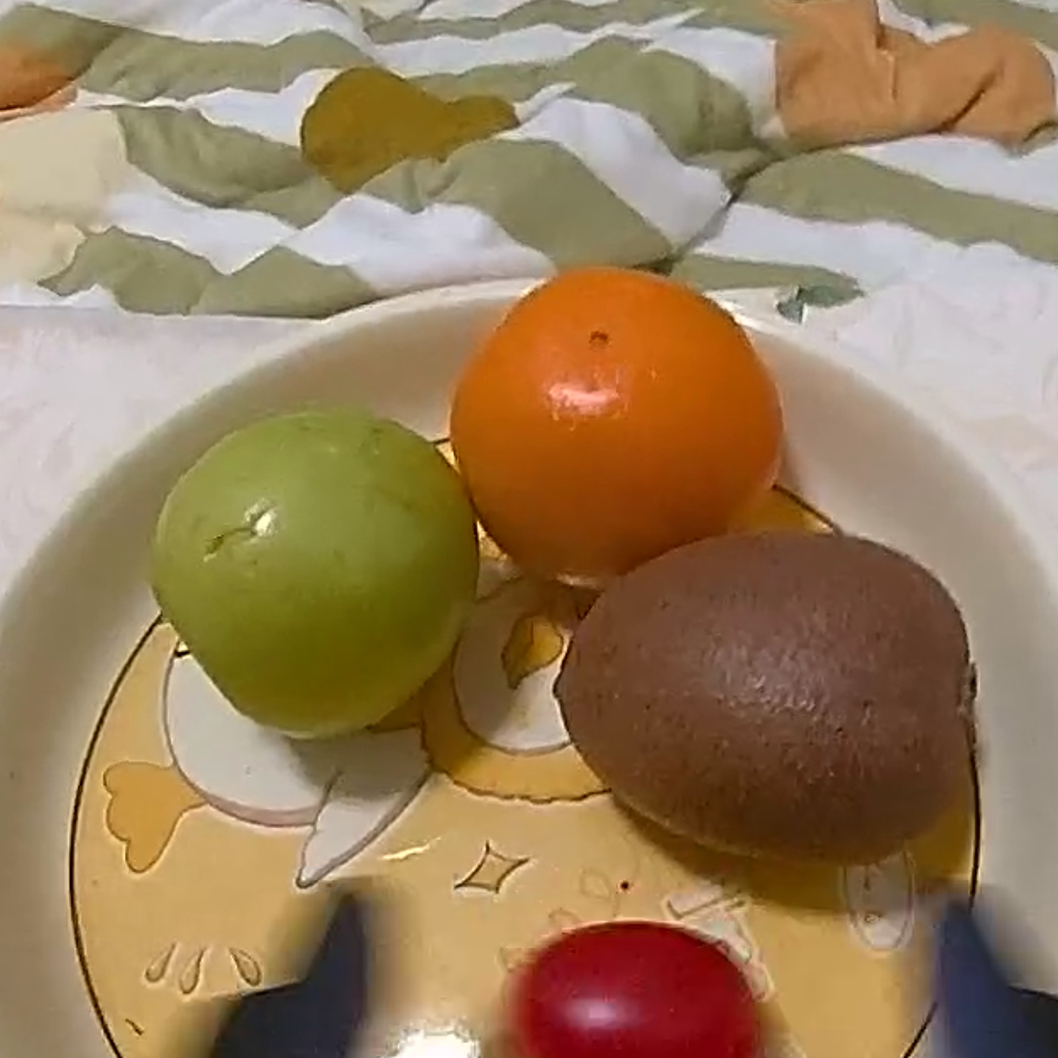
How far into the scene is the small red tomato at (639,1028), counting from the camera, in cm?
12.5 centimetres.

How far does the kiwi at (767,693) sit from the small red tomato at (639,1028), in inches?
1.9 inches.

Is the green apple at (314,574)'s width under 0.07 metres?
Yes.

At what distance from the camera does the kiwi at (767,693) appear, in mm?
142 millimetres.

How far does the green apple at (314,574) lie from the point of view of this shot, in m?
0.147 metres.

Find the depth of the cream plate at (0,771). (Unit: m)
0.162 metres.

